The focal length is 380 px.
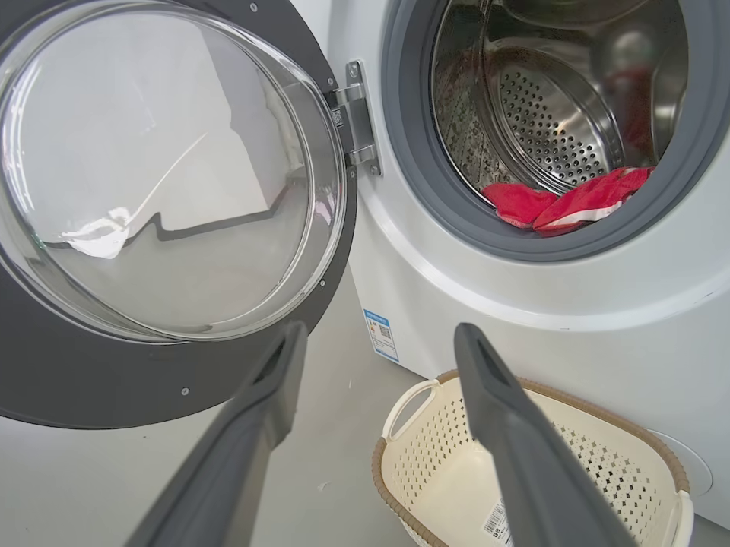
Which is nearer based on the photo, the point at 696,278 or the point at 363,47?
the point at 696,278

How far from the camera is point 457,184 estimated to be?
50.4 centimetres

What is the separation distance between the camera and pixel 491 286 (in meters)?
0.468

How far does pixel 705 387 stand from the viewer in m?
0.320

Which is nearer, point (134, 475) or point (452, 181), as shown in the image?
point (452, 181)

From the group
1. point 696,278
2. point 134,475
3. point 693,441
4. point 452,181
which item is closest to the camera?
point 696,278

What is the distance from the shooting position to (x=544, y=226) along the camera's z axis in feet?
1.327

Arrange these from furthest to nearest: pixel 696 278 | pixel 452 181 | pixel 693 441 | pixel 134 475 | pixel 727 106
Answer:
pixel 134 475
pixel 452 181
pixel 693 441
pixel 696 278
pixel 727 106

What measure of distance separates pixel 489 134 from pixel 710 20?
1.578ft

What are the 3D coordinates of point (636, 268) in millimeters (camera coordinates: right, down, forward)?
(249, -5, 334)

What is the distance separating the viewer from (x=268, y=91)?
15.91 inches

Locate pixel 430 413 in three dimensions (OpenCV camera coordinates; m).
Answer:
(0.086, 0.186, 0.491)

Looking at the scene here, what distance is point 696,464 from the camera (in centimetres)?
36.1

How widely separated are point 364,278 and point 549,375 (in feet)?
1.041

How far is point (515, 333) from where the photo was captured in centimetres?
45.2

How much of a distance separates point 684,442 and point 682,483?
0.056 meters

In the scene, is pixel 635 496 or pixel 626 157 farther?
pixel 626 157

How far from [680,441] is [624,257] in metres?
0.204

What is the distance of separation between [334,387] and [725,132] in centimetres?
64.7

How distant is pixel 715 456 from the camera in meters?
0.344

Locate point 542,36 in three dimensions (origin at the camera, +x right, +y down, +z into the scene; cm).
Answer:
(28.4, -38.1, 57.8)

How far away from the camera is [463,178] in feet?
1.686

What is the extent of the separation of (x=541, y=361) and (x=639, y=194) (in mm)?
225
